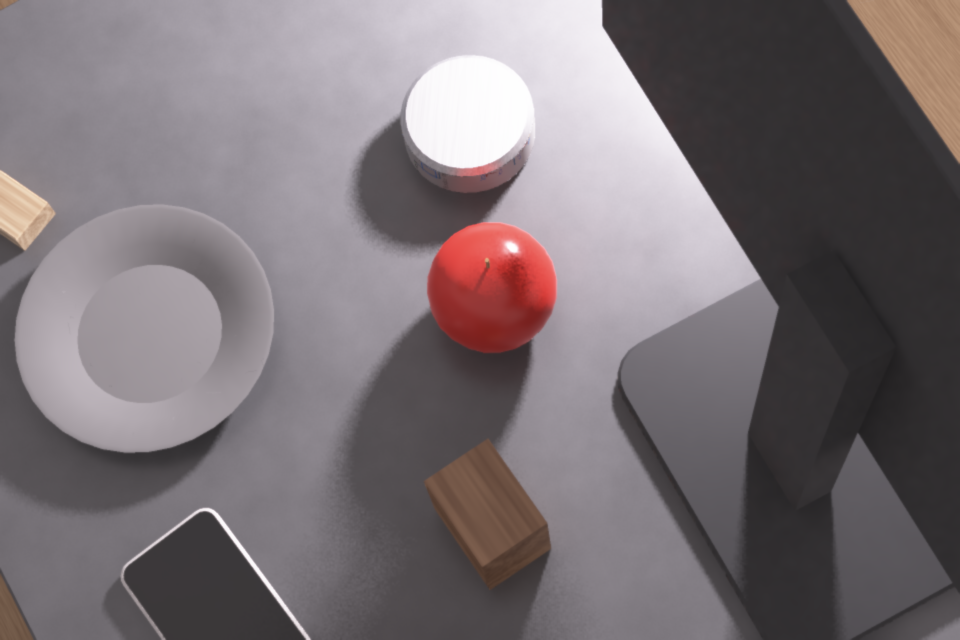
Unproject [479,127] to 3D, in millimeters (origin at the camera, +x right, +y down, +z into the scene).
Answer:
(0, -122, 1165)

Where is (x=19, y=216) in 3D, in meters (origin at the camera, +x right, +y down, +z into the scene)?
(-0.296, -0.067, 1.184)

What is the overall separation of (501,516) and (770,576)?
16.7cm

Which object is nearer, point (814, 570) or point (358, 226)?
point (814, 570)

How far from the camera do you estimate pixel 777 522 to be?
109.4cm

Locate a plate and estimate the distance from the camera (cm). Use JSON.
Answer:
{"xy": [144, 328], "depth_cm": 116.9}

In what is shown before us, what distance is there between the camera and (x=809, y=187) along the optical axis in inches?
33.63

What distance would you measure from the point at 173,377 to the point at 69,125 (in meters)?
0.196

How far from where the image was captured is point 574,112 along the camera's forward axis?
1203 millimetres

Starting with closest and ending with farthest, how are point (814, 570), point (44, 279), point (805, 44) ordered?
point (805, 44) < point (814, 570) < point (44, 279)

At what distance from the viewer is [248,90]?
122.5 cm

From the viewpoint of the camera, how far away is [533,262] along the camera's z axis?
110.1cm

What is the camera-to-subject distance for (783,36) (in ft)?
2.577

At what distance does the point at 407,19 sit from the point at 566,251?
199 millimetres

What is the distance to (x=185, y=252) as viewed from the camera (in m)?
1.179

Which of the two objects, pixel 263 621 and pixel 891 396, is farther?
pixel 263 621

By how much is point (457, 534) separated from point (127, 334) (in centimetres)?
26.1

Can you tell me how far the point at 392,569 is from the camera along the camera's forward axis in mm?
1111
